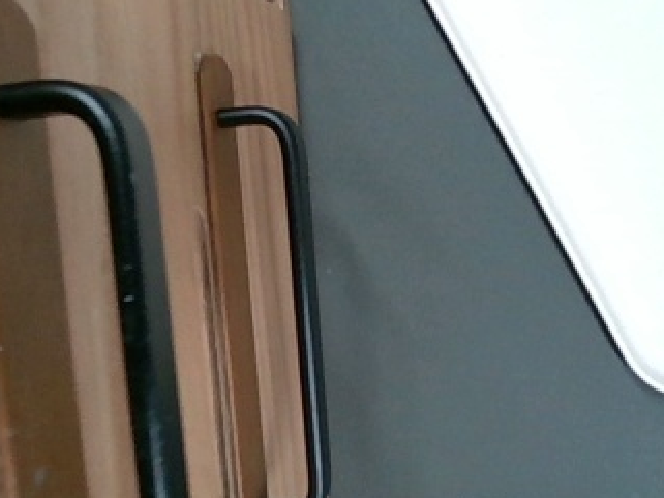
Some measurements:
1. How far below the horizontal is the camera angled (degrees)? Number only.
75
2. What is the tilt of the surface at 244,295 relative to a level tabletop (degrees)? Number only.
89
